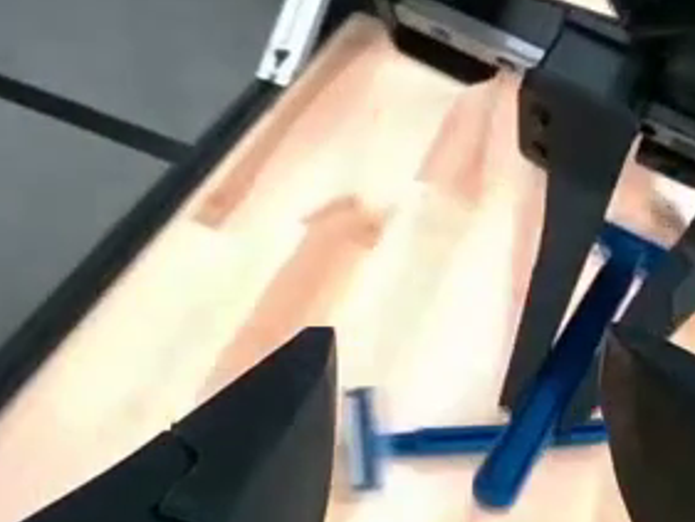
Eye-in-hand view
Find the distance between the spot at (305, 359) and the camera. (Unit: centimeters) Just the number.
9.4
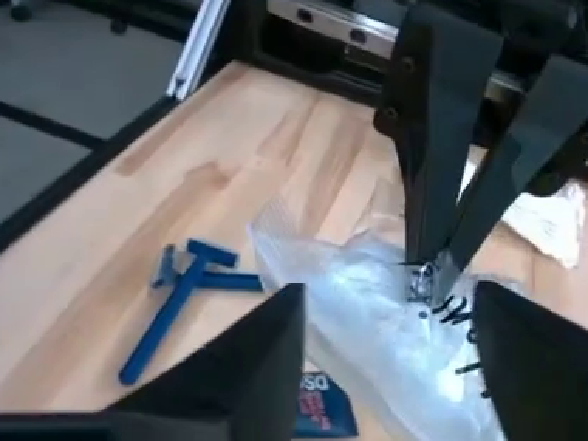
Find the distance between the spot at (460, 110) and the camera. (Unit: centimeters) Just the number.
14.0
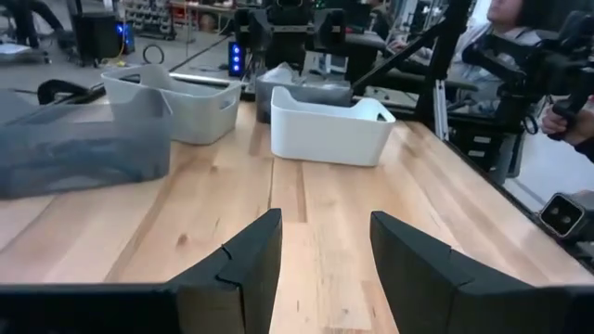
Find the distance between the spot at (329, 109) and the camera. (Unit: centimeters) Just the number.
44.3
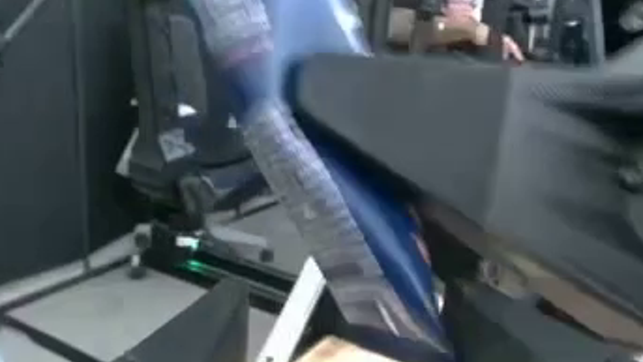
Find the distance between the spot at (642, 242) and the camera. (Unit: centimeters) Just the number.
10.5
